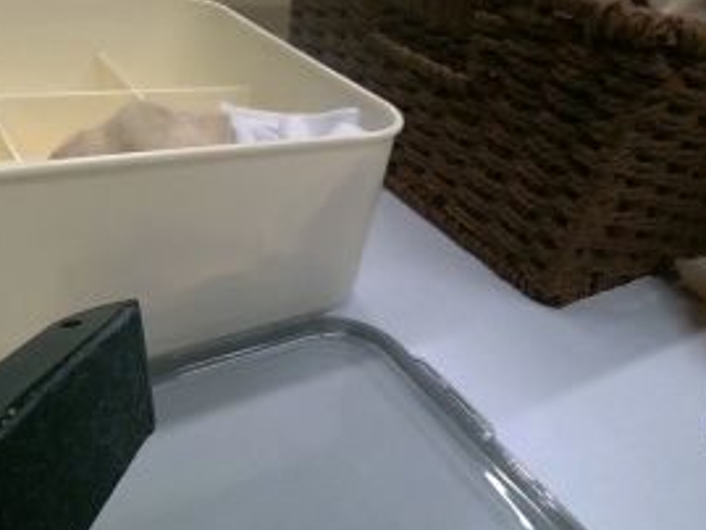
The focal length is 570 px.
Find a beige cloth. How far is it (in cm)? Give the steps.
Position in the image: (145, 127)
Edge pixels: (80, 131), (229, 118)
Size in pixels = √((229 - 80)² + (131 - 118)²) = 150 px
Real size ≈ 4.6 cm
Distance from the camera = focal length · real size / size in pixels = 570 · 4.6 / 150 = 17.5 cm
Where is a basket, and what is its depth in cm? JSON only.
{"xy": [628, 135], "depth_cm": 20.5}
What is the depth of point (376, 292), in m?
0.25
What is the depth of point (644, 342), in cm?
25.0
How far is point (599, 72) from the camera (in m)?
0.20
